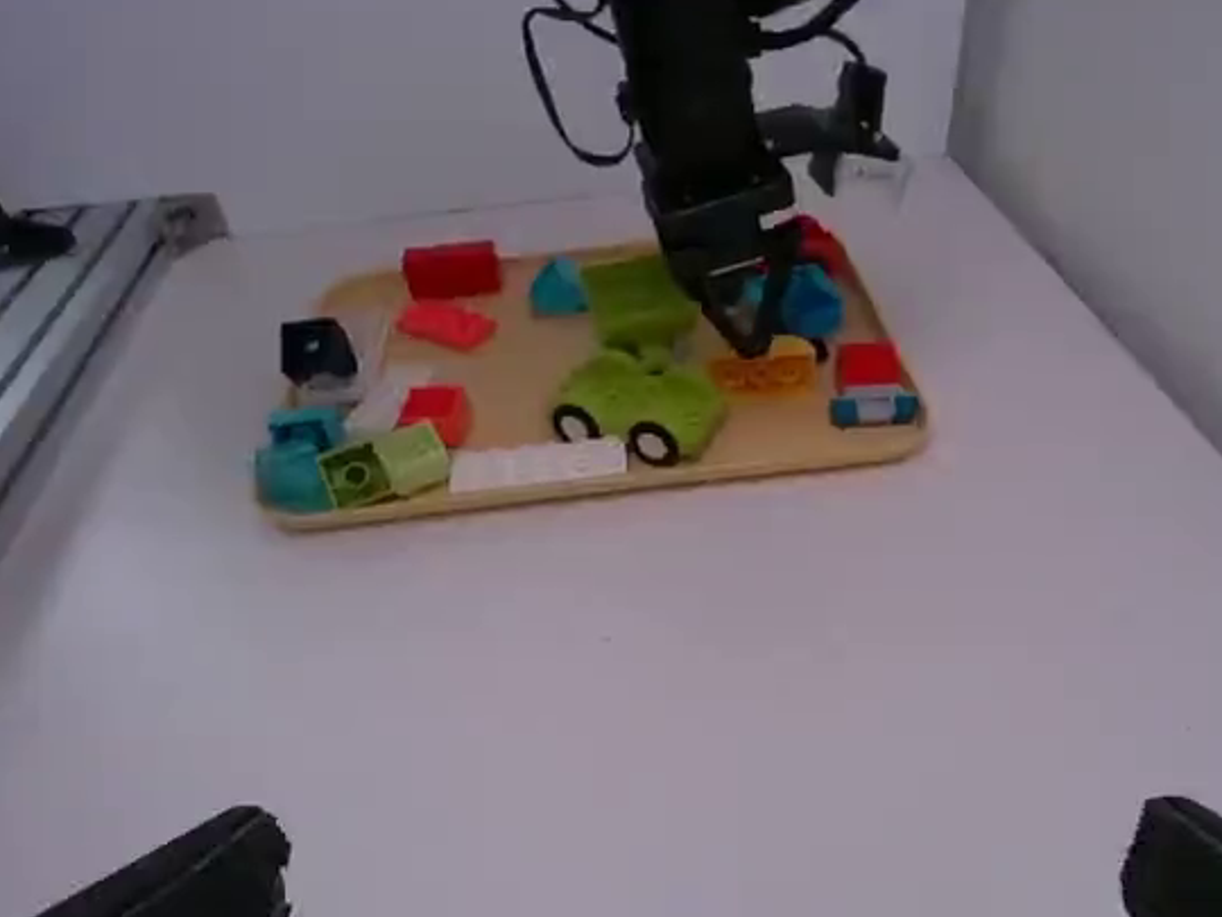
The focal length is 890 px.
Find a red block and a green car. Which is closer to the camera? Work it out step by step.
Red block: pixel (446, 270), depth ≈ 62.6 cm
Green car: pixel (668, 410), depth ≈ 48.7 cm
Comparison: 48.7 < 62.6
Closer to the camera: green car
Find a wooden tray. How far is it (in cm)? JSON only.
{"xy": [770, 438], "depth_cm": 50.7}
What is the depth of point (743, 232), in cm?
42.2
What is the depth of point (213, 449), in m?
0.529
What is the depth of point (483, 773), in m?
0.365
